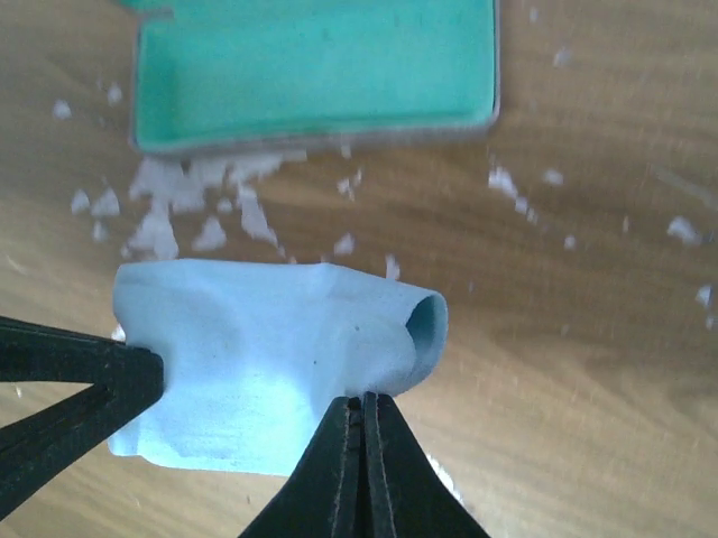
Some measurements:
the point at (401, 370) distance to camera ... 10 cm
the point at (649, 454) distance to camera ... 16 cm
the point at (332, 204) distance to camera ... 19 cm
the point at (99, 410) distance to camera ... 12 cm
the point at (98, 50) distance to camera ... 23 cm
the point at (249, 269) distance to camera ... 14 cm
